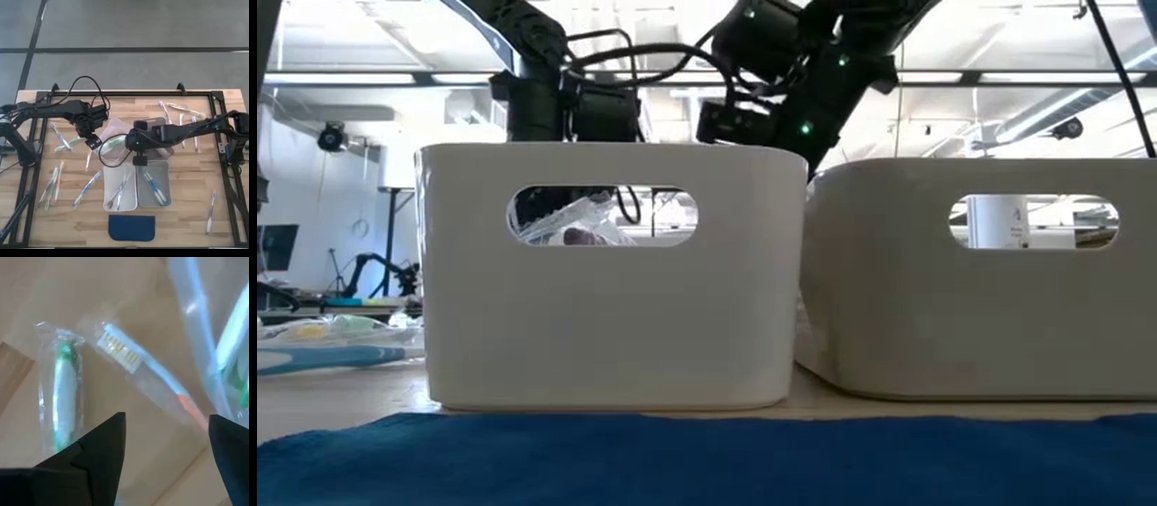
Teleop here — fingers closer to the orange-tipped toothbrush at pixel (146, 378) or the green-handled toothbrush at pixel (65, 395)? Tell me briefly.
The nearer one: the orange-tipped toothbrush.

